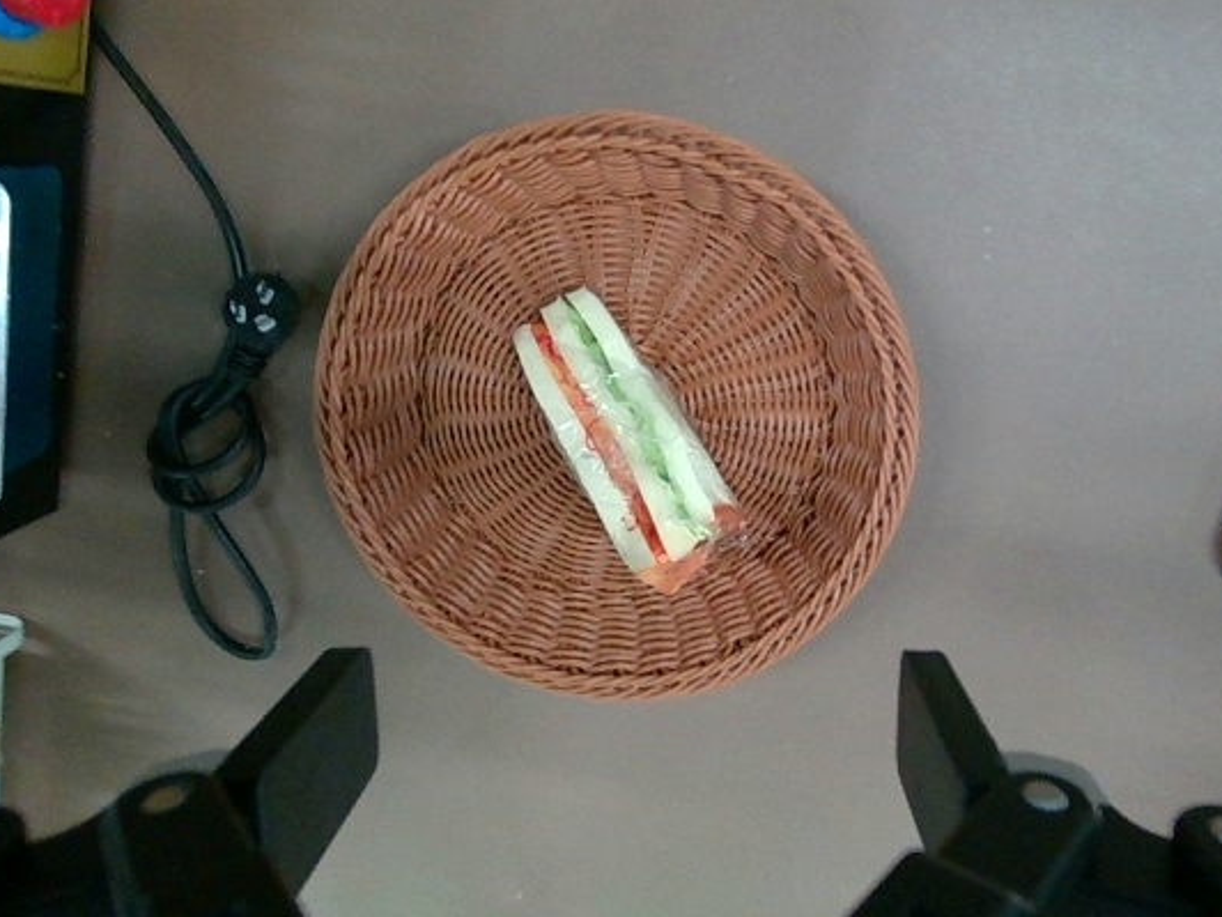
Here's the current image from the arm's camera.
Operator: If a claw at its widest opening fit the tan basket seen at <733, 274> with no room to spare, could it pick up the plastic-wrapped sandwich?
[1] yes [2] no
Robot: [1]
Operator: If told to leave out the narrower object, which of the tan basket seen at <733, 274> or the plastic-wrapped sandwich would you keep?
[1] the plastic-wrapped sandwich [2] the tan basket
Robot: [2]
